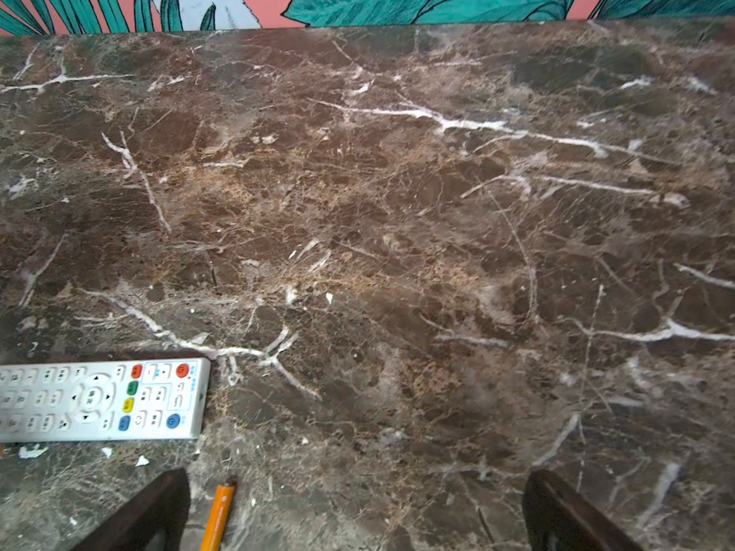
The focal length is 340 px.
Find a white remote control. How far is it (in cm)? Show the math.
Position in the image: (113, 399)
Edges: (70, 363), (72, 440)
Apparent size = sqrt((72 - 70)**2 + (440 - 363)**2) = 77 px
Real size ~ 5.1 cm
Depth = focal length * real size / apparent size = 340 * 5.1 / 77 = 22.5 cm
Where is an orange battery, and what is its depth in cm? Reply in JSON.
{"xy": [226, 490], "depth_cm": 20.7}
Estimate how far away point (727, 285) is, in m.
0.23
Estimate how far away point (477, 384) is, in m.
0.22
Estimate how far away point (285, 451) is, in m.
0.22
